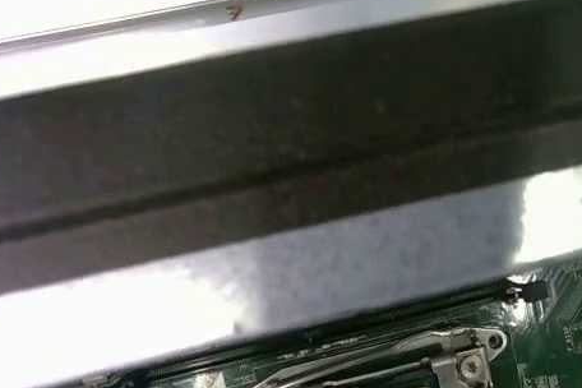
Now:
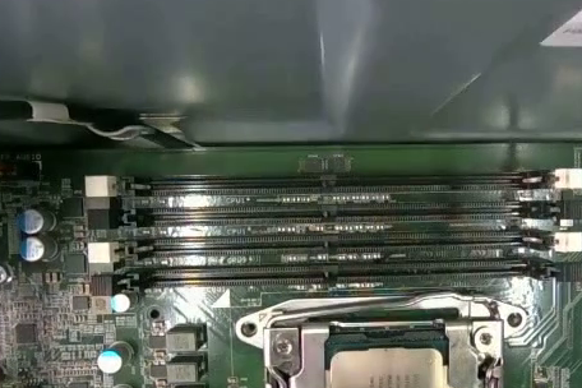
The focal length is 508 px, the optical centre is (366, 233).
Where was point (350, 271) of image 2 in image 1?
[332, 331]
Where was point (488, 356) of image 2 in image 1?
[477, 382]
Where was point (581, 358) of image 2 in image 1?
[565, 363]
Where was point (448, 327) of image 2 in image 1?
[434, 364]
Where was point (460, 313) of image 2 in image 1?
[443, 347]
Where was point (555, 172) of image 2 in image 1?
hidden
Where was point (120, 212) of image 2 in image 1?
hidden
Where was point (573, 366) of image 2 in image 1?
[559, 372]
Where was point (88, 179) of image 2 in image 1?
hidden
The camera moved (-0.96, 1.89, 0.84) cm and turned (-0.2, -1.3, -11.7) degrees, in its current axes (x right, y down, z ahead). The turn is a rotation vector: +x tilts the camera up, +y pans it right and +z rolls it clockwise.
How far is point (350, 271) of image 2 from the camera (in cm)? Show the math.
In image 1: (332, 331)
Lens distortion: small
Corrected for the turn = (332, 331) rotated by (0.2, 1.3, 11.7) degrees = (325, 321)
Disparity in y = 321 - 271 = 50 px
Pixels from centre = 321 - 233 = 88 px
Depth = (focal length · move down - pixels from centre · move ahead) / disparity = (508 · 1.89 - 88 · 0.84) / 50 = (960.12 - 73.92) / 50 = 886.2 / 50 = 17.7 cm
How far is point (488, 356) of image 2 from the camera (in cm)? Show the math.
In image 1: (477, 382)
Lens distortion: small
Corrected for the turn = (477, 382) rotated by (0.2, 1.3, 11.7) degrees = (456, 401)
Disparity in y = 401 - 356 = 45 px
Pixels from centre = 401 - 233 = 168 px
Depth = (focal length · move down - pixels from centre · move ahead) / disparity = (508 · 1.89 - 168 · 0.84) / 45 = (960.12 - 141.12) / 45 = 819 / 45 = 18.2 cm
